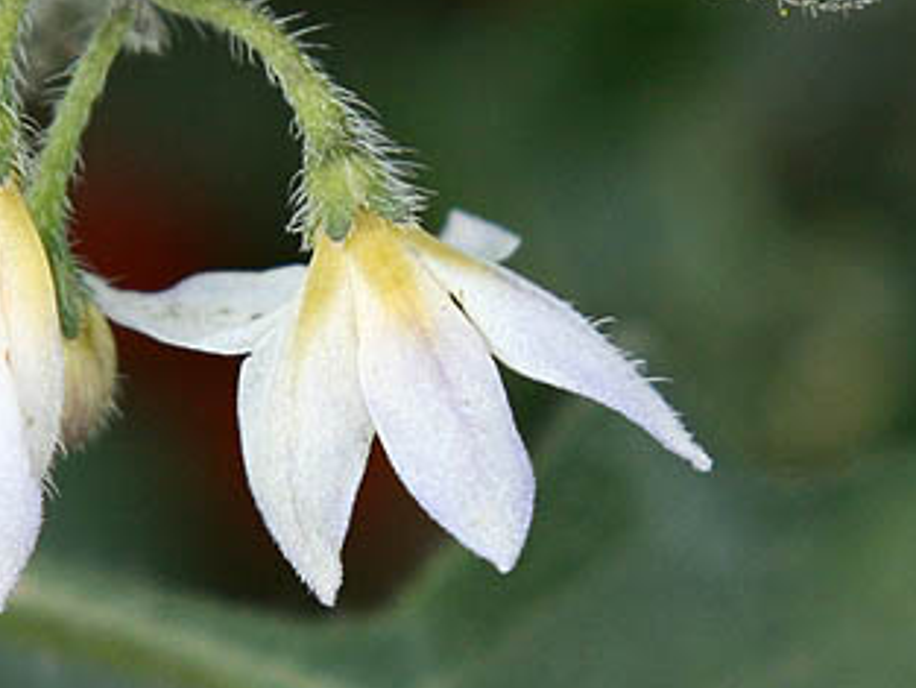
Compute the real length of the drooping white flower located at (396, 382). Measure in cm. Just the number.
1.3
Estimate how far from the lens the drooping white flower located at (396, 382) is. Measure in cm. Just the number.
9.0
